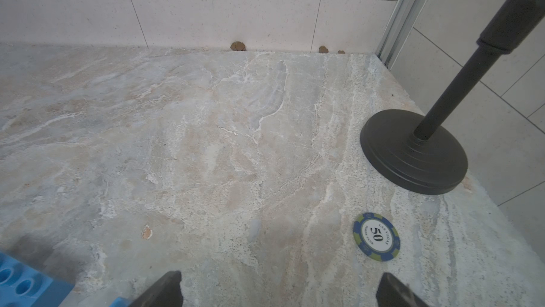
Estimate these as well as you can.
Annotating this image, I draw a line starting at the blue brick near 46,290 and ending at the gripper. Does it head right or left? right
A vertical line starts at the photo's centre and slides sideways. To reach a side edge without ever crossing the black stand near 412,150, which way should it slide, left or right? left
